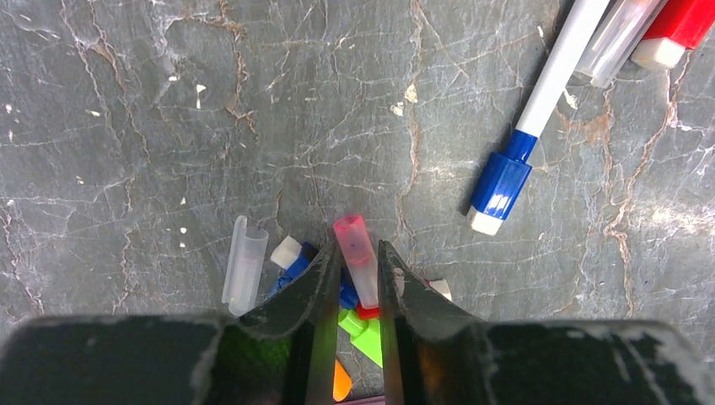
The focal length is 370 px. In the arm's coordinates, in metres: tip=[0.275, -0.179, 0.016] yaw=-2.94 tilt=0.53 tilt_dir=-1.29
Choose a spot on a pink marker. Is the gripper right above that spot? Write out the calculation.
Pink marker: at (351, 232)
Going straight down, the gripper lands at: (358, 248)
Offset right in the image ~ -0.003 m
Offset up in the image ~ 0.007 m
Image right, in the arm's axes = (cos(yaw), sin(yaw)) = (cos(-2.94), sin(-2.94)) = (-0.980, -0.200)
Image up, in the arm's axes = (-sin(yaw), cos(yaw)) = (0.200, -0.980)
Move = offset right * image right + offset up * image up = -0.003 * (-0.980, -0.200) + 0.007 * (0.200, -0.980) = (0.004, -0.006) m
Goal = tip + move = (0.275, -0.179) + (0.004, -0.006) = (0.279, -0.185) m
Length of the move = sqrt(0.004**2 + (-0.006)**2) = 0.007 m
Lined up (within 0.02 m)? 0.007 < 0.02, so yes
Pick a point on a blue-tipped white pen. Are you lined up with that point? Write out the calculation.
Blue-tipped white pen: at (505, 173)
Going straight down, the gripper lands at: (358, 248)
Offset right in the image ~ 0.055 m
Offset up in the image ~ 0.033 m
Image right, in the arm's axes = (cos(yaw), sin(yaw)) = (cos(-2.94), sin(-2.94)) = (-0.980, -0.200)
Image up, in the arm's axes = (-sin(yaw), cos(yaw)) = (0.200, -0.980)
Move = offset right * image right + offset up * image up = 0.055 * (-0.980, -0.200) + 0.033 * (0.200, -0.980) = (-0.047, -0.043) m
Goal = tip + move = (0.275, -0.179) + (-0.047, -0.043) = (0.228, -0.222) m
Length of the move = sqrt((-0.047)**2 + (-0.043)**2) = 0.064 m
Lined up (within 0.02 m)? 0.064 >= 0.02, so no
